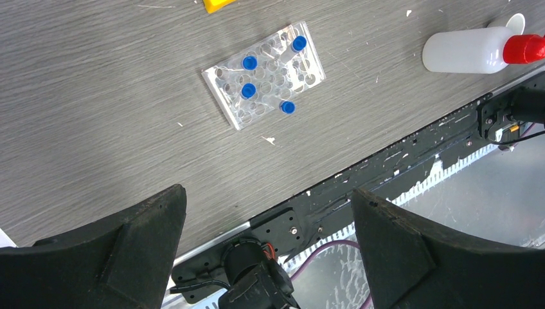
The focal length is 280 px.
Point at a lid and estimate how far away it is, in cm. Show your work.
Pixel: (525, 46)
Edge pixels: (524, 35), (524, 63)
Size in pixels = 63 - 35 = 28 px
Actual size ≈ 3.3 cm
Distance from the camera = focal length · actual size / size in pixels = 280 · 3.3 / 28 = 33.0 cm
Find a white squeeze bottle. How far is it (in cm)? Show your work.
Pixel: (477, 51)
Edge pixels: (481, 28), (486, 73)
Size in pixels = √((486 - 481)² + (73 - 28)²) = 45 px
Actual size ≈ 5.9 cm
Distance from the camera = focal length · actual size / size in pixels = 280 · 5.9 / 45 = 36.7 cm
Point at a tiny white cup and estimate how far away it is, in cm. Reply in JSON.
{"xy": [517, 19], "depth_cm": 44.4}
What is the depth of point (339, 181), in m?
0.454
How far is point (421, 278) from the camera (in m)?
0.079
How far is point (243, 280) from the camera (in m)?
0.313
